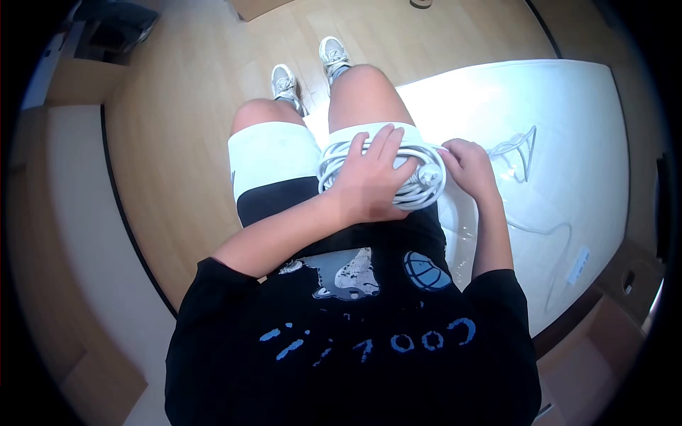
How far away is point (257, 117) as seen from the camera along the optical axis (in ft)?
1.17

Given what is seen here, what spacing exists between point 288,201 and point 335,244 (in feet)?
0.44

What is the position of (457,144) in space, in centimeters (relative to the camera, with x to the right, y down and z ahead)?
(19.6, -10.7, 31.2)

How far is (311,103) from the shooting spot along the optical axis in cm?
88.6

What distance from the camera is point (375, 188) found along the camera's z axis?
300mm

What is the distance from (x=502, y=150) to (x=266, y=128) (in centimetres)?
45.3

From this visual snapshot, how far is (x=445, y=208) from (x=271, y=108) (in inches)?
17.70

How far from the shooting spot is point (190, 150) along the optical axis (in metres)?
0.95

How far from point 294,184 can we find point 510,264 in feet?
1.41

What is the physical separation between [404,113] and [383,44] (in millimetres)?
745

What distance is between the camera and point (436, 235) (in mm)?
379

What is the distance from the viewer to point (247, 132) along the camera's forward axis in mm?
351

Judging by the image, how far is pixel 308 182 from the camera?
1.330 feet

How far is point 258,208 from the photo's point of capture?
1.354ft

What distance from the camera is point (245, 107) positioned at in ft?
1.19

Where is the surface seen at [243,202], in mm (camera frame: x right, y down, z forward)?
(-184, -12, 395)

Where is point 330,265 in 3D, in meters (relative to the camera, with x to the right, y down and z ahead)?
(-0.013, 0.083, 0.312)

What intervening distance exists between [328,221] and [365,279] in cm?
9.9
